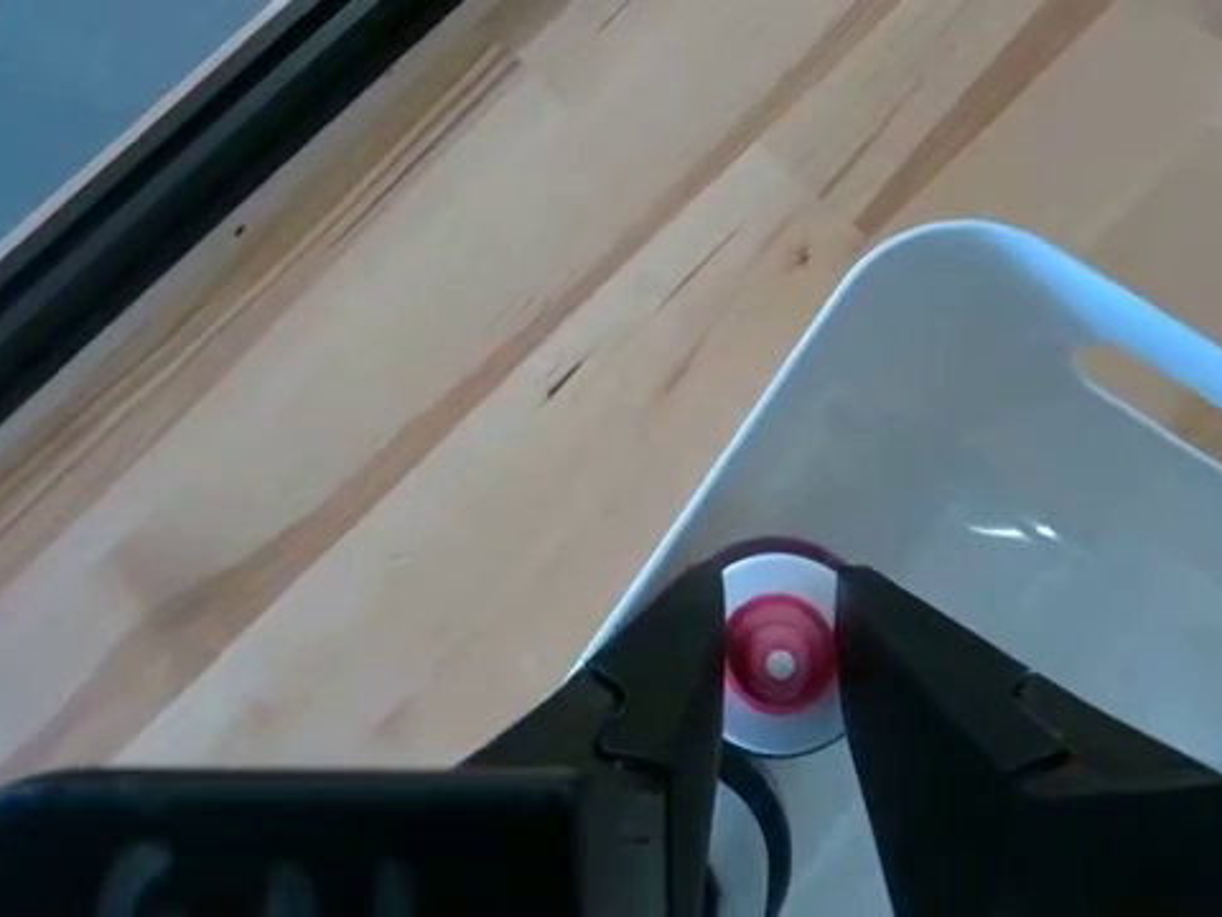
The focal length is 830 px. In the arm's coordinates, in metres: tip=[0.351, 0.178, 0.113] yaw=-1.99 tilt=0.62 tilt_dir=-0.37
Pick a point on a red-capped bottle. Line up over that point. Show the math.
Red-capped bottle: at (780, 653)
Where the gripper would land: (793, 609)
Offset right in the picture ≈ -0.002 m
Offset up in the picture ≈ -0.006 m
Picture right, in the arm's axes = (cos(yaw), sin(yaw)) = (cos(-1.99), sin(-1.99)) = (-0.407, -0.913)
Picture up, in the arm's axes = (-sin(yaw), cos(yaw)) = (0.913, -0.407)
Move = offset right * picture right + offset up * picture up = -0.002 * (-0.407, -0.913) + (-0.006) * (0.913, -0.407) = (-0.005, 0.004) m
Goal = tip + move = (0.351, 0.178) + (-0.005, 0.004) = (0.346, 0.182) m
Length of the move = sqrt((-0.005)^2 + 0.004^2) = 0.006 m
Already lined up (within 0.02 m)? 0.006 < 0.02, so yes
